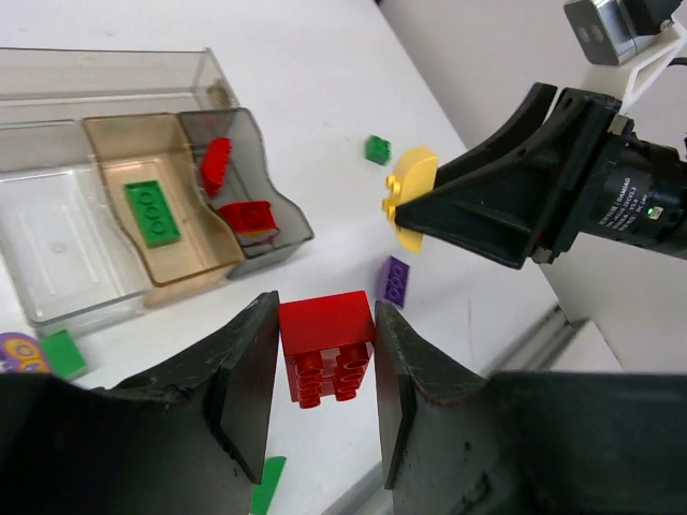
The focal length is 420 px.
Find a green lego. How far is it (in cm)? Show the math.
Pixel: (151, 211)
Edge pixels: (135, 219), (168, 206)
Span in the image = √((168 - 135)² + (219 - 206)²) = 35 px
True span ≈ 3.3 cm
Distance from the camera = focal length · true span / span in the image = 420 · 3.3 / 35 = 39.6 cm
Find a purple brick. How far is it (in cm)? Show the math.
Pixel: (392, 284)
Edge pixels: (378, 278), (406, 284)
Span in the image = √((406 - 378)² + (284 - 278)²) = 29 px
True span ≈ 3.5 cm
Distance from the camera = focal length · true span / span in the image = 420 · 3.5 / 29 = 50.7 cm
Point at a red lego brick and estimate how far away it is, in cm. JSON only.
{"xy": [327, 332], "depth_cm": 14.0}
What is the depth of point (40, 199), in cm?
36.1
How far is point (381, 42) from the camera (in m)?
0.77
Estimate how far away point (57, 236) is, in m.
0.36
